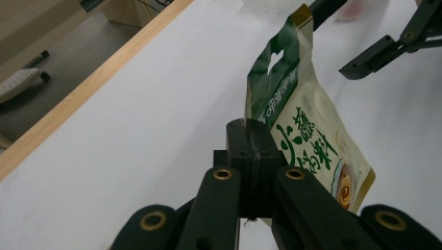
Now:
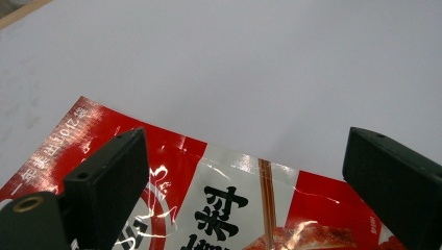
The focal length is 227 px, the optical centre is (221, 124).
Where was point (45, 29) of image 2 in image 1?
[38, 177]
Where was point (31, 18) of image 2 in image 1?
[23, 167]
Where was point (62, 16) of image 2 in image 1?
[50, 160]
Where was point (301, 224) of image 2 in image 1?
out of view
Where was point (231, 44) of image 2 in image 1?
[197, 169]
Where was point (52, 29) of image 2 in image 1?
[45, 176]
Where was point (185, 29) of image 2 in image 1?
[158, 160]
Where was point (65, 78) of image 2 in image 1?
[69, 226]
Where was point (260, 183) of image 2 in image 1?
out of view
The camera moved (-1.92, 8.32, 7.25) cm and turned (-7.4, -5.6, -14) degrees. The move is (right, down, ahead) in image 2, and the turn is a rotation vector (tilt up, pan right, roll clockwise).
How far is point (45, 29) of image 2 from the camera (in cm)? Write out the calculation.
Same point in image 1: (38, 177)
Lens distortion: small
With the camera's turn undone = (38, 177) rotated by (7.4, 5.6, 14) degrees = (70, 105)
Parallax in y = 105 - 29 = 76 px
Pixels from centre = 105 - 124 = -19 px
Depth = (focal length · move down - pixels from centre · move ahead) / parallax = (227 · 8.32 - (-19) · 7.25) / 76 = (1888.64 - (-137.75)) / 76 = 2026.39 / 76 = 26.7 cm
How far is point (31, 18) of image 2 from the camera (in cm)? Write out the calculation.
Same point in image 1: (23, 167)
Lens distortion: small
With the camera's turn undone = (23, 167) rotated by (7.4, 5.6, 14) degrees = (59, 93)
Parallax in y = 93 - 18 = 75 px
Pixels from centre = 93 - 124 = -31 px
Depth = (focal length · move down - pixels from centre · move ahead) / parallax = (227 · 8.32 - (-31) · 7.25) / 75 = (1888.64 - (-224.75)) / 75 = 2113.39 / 75 = 28.2 cm
